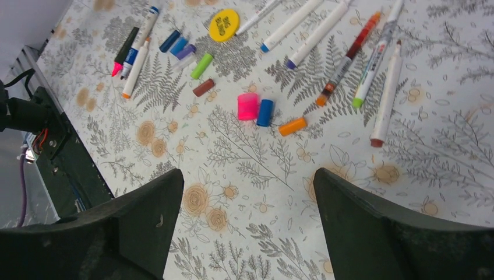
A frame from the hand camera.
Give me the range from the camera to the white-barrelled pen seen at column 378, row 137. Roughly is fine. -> The image puts the white-barrelled pen seen at column 378, row 137 at a depth of 25 centimeters.
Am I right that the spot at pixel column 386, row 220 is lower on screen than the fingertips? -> Yes.
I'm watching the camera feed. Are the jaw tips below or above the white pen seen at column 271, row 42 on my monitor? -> In the picture, the jaw tips are below the white pen seen at column 271, row 42.
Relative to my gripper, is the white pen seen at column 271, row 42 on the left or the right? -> The white pen seen at column 271, row 42 is positioned to the gripper's right.
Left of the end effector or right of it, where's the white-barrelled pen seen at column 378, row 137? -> With the gripper as reference, the white-barrelled pen seen at column 378, row 137 sits to the right.
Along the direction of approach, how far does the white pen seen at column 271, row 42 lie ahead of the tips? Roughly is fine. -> Projected onto the approach axis, the distance from the fingertips to the white pen seen at column 271, row 42 comes to 22 centimeters.
